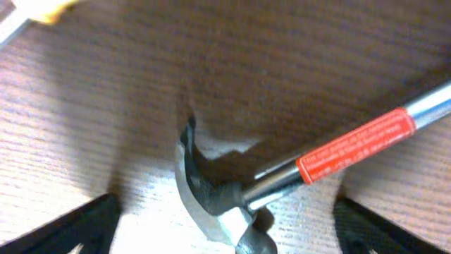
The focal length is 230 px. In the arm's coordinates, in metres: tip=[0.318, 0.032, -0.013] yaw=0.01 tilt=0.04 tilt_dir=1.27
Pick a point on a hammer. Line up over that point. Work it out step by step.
Hammer: at (232, 194)
Going straight down, the gripper lands at: (224, 208)
Gap right in the image ≈ 0.003 m
Gap up in the image ≈ 0.015 m
Image right, in the arm's axes = (cos(yaw), sin(yaw)) = (cos(0.01), sin(0.01)) = (1.000, 0.010)
Image up, in the arm's axes = (-sin(yaw), cos(yaw)) = (-0.010, 1.000)
Move = gap right × image right + gap up × image up = 0.003 × (1.000, 0.010) + 0.015 × (-0.010, 1.000) = (0.003, 0.015) m
Goal = tip + move = (0.318, 0.032) + (0.003, 0.015) = (0.321, 0.047) m
Distance to move = √(0.003² + 0.015²) = 0.015 m
Lined up to begin with (within 0.02 m)? 0.015 < 0.02, so yes
